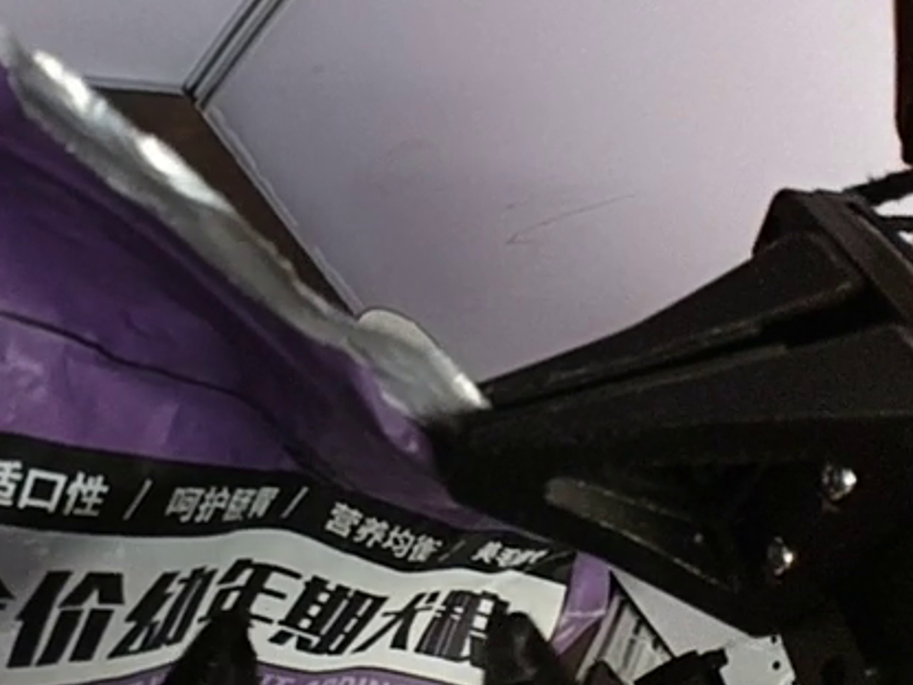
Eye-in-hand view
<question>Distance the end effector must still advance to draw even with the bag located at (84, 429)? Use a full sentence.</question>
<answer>Projected onto the approach axis, the distance from the fingertips to the bag located at (84, 429) comes to 0.022 m.</answer>
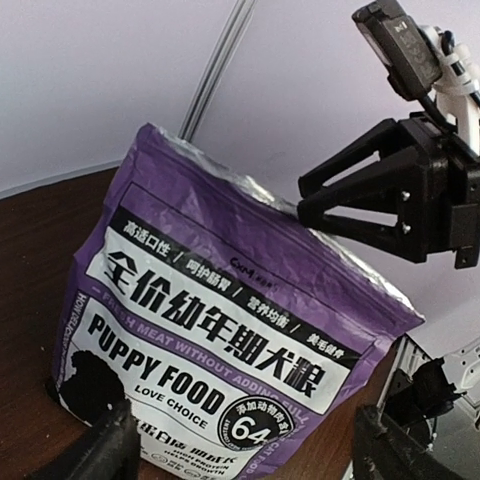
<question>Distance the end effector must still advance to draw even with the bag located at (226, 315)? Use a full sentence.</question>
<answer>Projected onto the approach axis, the distance from the fingertips to the bag located at (226, 315) comes to 0.145 m.</answer>
